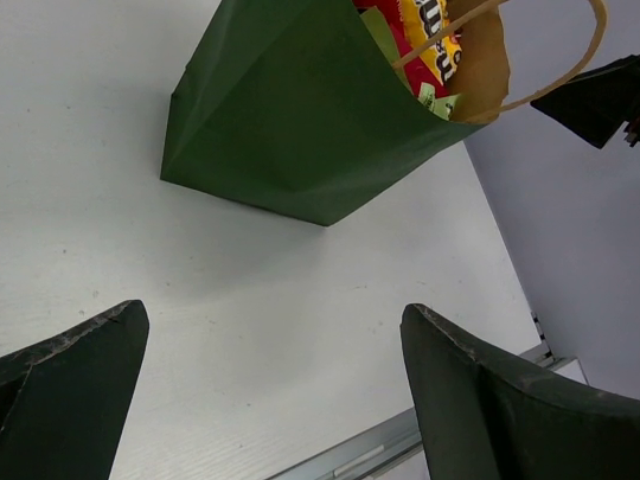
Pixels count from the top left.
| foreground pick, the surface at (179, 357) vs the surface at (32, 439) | The surface at (32, 439). |
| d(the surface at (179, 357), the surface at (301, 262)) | 180 mm. |
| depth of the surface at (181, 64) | 530 mm. |
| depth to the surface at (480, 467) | 88 mm. |
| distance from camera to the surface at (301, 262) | 533 mm. |
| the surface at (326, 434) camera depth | 476 mm. |
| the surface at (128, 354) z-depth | 130 mm. |
